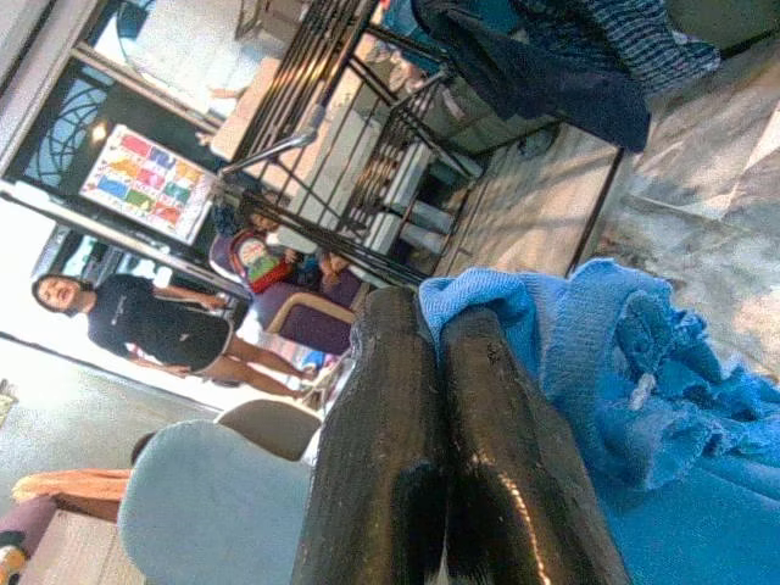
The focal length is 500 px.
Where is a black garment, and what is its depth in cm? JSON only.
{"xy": [521, 79], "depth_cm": 69.3}
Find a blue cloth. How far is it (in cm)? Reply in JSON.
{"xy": [684, 466], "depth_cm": 8.2}
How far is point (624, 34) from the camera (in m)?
0.700
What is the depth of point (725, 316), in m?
0.902
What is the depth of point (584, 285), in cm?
9.1
